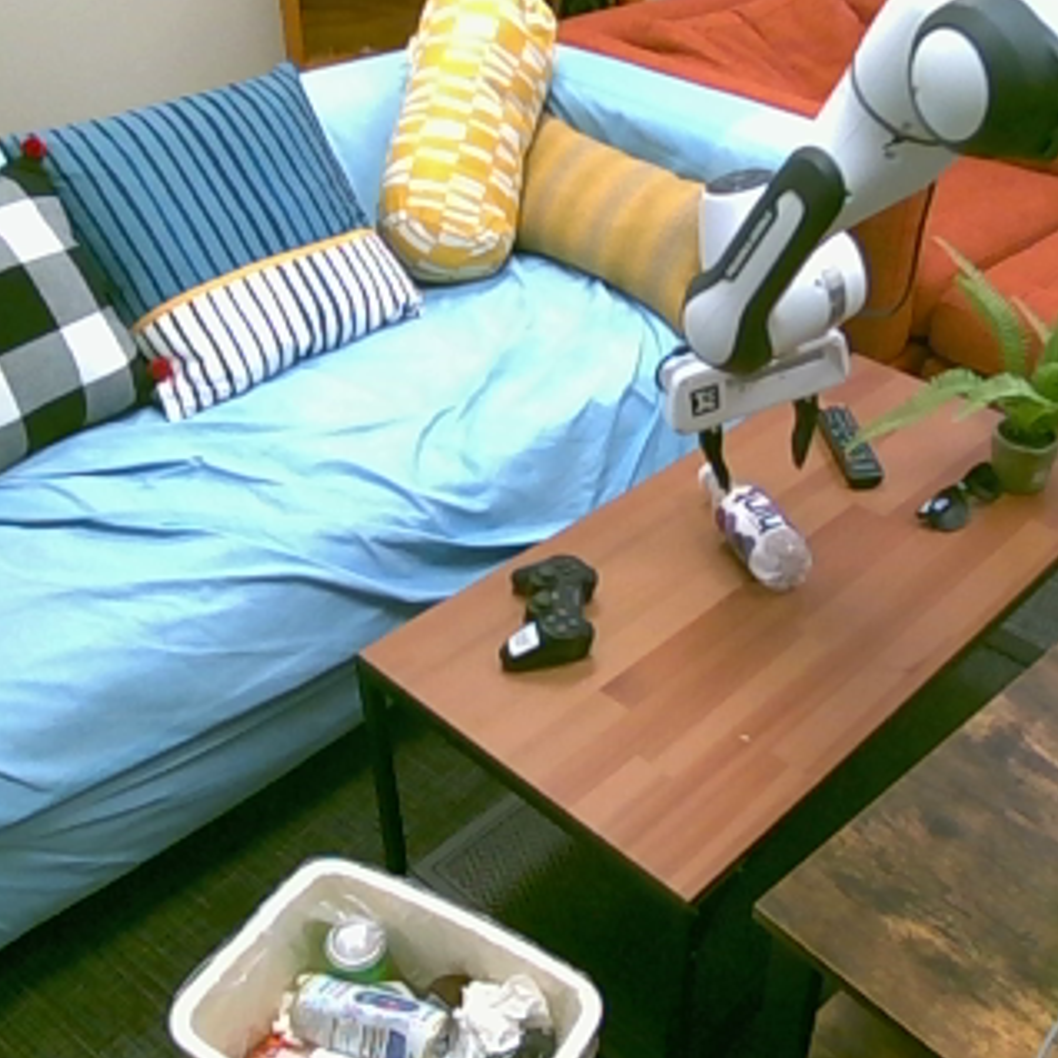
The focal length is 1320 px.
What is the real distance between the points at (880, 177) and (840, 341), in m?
0.359
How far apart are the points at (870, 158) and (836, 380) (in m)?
0.414
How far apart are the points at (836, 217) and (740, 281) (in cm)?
11.4
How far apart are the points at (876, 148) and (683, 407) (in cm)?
40.6
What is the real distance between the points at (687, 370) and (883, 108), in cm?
40.6
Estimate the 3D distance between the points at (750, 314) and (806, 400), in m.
0.294
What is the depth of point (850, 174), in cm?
98.9
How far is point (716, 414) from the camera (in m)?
1.339
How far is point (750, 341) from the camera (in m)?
1.123
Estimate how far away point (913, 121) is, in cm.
94.0
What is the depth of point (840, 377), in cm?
136.8
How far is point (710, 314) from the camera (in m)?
1.134
